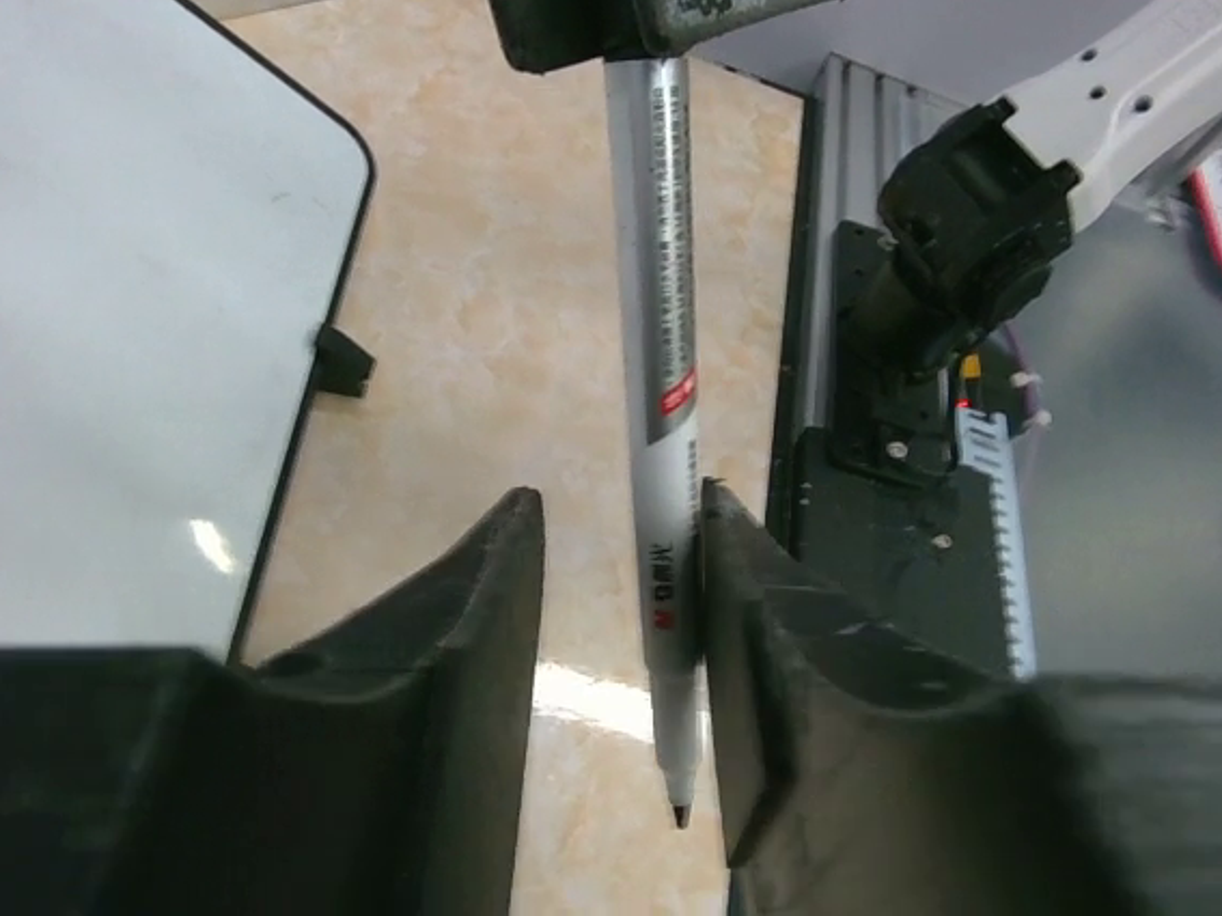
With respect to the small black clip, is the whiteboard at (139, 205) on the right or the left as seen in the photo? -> Left
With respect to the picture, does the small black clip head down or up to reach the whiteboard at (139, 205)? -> Up
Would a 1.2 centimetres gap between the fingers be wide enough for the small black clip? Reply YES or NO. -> NO
